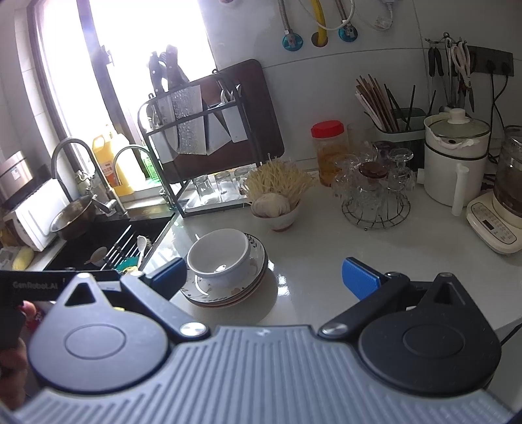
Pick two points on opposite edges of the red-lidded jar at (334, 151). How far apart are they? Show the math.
Physical size ≈ 9.3 cm
Edge pixels: (316, 155), (349, 149)
Size in pixels = √((349 - 316)² + (155 - 149)²) = 34 px
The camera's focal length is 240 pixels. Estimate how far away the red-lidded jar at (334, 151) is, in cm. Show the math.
Depth = focal length × physical size / size in pixels = 240 × 9.3 / 34 = 65.6 cm
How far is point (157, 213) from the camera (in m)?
0.831
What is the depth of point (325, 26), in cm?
47.7
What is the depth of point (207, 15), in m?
0.533
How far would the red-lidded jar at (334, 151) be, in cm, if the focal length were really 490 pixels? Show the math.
Depth = focal length × physical size / size in pixels = 490 × 9.3 / 34 = 134.0 cm
